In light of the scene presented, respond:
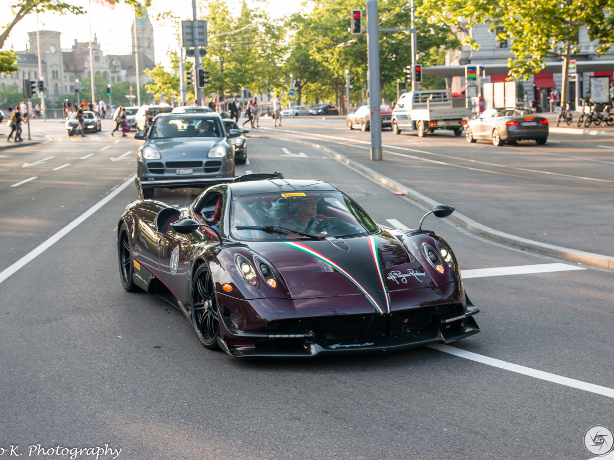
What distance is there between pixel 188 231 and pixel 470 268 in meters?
3.88

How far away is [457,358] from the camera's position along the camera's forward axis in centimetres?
512

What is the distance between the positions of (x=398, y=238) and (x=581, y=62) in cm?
6323

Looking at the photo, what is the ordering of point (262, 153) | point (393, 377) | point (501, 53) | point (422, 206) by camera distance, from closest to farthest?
point (393, 377) < point (422, 206) < point (262, 153) < point (501, 53)

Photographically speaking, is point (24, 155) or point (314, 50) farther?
point (314, 50)

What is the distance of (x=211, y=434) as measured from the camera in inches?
153

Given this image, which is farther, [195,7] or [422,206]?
[195,7]

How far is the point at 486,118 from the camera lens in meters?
30.0

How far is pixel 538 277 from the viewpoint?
25.9 ft

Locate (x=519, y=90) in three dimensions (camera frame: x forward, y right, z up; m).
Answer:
(65.79, 19.45, 12.78)

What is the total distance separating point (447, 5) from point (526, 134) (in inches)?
452

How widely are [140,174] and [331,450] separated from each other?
39.1 ft

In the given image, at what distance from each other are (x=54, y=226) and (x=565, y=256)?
803 cm

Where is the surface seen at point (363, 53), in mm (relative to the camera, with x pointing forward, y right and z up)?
(67742, 5322, 16568)

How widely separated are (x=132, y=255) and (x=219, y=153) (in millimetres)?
8151

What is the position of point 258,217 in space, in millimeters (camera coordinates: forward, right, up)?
(5967, -401, 107)

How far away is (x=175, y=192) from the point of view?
55.2 feet

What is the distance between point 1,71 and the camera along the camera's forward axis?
42.0 metres

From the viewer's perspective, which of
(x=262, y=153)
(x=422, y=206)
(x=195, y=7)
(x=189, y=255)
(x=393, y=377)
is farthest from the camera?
(x=195, y=7)

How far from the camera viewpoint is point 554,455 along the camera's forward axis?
355cm

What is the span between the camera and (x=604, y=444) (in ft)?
12.1

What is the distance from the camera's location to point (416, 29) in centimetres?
4693

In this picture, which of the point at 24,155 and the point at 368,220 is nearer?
the point at 368,220
